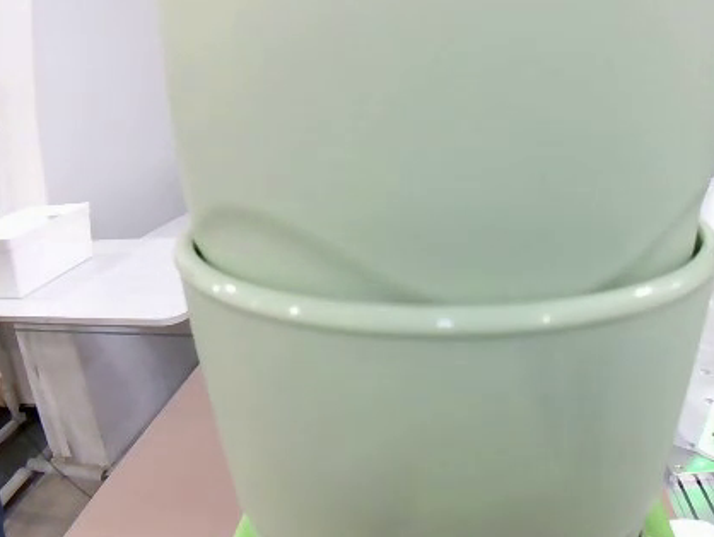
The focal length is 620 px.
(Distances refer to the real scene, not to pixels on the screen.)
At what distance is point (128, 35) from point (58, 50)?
0.526 meters

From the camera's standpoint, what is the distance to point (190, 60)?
2.55 inches

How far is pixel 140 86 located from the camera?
2421 mm

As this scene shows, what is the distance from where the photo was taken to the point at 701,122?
62mm

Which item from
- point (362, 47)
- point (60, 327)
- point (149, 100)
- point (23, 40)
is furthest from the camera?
point (149, 100)

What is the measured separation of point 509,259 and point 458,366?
1.2cm

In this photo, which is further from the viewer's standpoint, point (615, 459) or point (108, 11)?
point (108, 11)

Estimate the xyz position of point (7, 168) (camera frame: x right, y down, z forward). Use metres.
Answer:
(-1.134, -0.331, 1.775)

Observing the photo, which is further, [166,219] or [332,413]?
[166,219]

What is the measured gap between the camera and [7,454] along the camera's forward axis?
221.1cm

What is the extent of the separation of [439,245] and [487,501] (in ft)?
0.106

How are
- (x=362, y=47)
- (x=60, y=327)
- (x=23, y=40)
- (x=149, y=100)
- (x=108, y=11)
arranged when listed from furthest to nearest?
1. (x=149, y=100)
2. (x=108, y=11)
3. (x=23, y=40)
4. (x=60, y=327)
5. (x=362, y=47)

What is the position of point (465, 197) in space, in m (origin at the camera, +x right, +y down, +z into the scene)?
(0.010, -0.007, 0.059)

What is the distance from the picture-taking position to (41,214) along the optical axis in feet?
5.178

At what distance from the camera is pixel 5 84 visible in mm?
1703

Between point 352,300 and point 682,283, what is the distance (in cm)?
3.8

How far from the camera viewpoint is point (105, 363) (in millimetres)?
2173

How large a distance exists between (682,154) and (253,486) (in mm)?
71

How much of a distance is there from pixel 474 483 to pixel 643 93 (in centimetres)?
4.7

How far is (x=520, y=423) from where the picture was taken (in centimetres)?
6.5

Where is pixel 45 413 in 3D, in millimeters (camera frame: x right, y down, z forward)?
(-1179, 525, 2087)

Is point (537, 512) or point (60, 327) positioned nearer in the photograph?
point (537, 512)

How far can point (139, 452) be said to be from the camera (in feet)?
2.267
